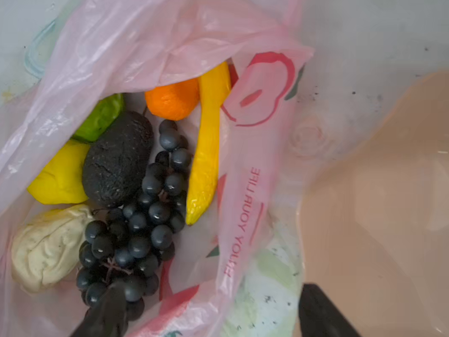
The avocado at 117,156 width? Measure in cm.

5

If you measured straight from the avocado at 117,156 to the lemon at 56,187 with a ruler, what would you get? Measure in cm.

7

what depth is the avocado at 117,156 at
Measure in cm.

26

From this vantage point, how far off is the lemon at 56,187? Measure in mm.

269

